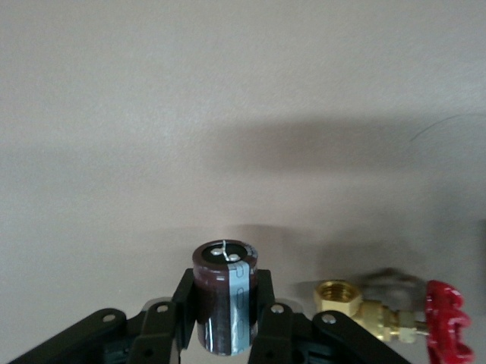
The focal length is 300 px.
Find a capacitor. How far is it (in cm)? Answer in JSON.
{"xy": [225, 296], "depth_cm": 12.9}
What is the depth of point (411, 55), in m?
0.16
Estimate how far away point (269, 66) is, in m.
0.17
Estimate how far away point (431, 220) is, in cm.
17.0
